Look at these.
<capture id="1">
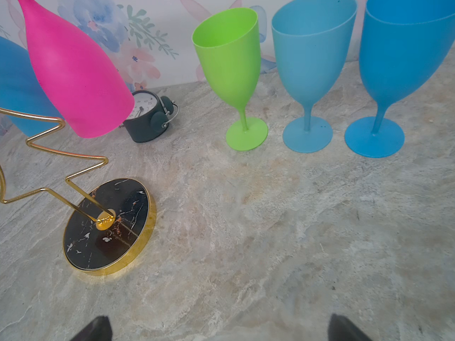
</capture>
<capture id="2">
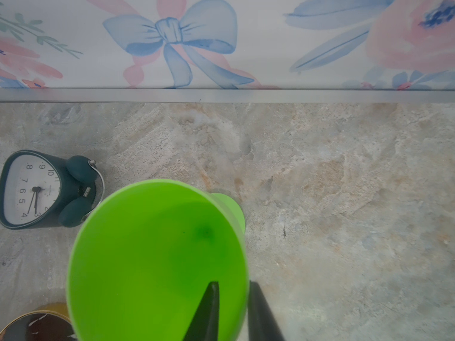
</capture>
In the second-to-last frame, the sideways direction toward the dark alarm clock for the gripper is left.
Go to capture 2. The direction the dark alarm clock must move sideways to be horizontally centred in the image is right.
